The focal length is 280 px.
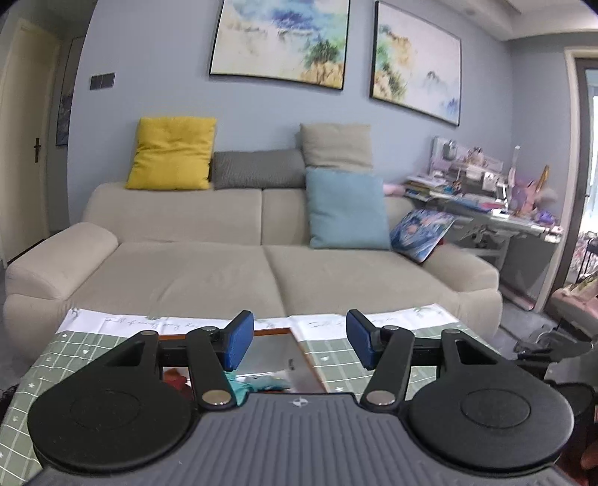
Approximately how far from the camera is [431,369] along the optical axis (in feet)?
1.812

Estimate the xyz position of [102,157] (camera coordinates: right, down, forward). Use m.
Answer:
(-1.100, -0.508, 1.212)

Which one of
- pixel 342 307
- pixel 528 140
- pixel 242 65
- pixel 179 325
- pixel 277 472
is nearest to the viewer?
pixel 277 472

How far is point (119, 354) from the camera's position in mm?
71

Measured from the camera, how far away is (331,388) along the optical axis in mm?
498

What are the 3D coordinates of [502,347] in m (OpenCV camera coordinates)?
(1.147, 0.559, 1.204)

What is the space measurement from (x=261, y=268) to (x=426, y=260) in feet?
2.555

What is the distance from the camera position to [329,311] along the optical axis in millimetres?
791

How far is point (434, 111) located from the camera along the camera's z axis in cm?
154.6

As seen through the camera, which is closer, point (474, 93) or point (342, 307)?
point (342, 307)

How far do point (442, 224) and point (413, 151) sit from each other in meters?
0.639

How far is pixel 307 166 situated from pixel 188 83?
2.646ft

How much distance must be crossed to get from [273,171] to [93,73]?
126.7 cm

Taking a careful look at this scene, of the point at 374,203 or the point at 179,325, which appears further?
the point at 374,203

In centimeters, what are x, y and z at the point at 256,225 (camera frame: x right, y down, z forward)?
(-20.6, -11.3, 132.8)

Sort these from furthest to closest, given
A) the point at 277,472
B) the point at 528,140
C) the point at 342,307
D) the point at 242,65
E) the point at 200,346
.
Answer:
the point at 528,140 > the point at 242,65 > the point at 342,307 > the point at 200,346 > the point at 277,472

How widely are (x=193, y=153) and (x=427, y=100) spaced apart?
1479mm

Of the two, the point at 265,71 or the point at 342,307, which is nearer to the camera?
the point at 342,307

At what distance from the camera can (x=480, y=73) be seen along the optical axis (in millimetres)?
1524

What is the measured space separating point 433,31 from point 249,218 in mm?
1810

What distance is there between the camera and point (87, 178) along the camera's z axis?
1221mm

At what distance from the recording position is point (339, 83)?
137.8cm

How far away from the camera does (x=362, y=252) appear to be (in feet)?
4.133
